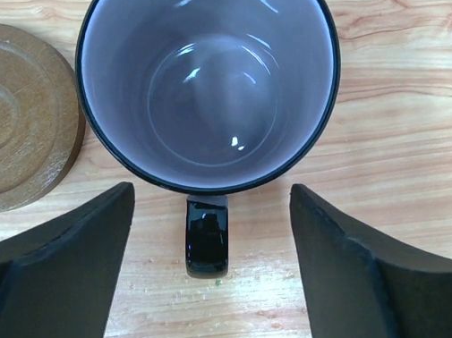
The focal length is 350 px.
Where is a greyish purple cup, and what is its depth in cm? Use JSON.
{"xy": [207, 63], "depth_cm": 19.1}
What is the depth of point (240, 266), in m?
0.20
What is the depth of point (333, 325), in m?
0.09
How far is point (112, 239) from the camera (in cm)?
12.3
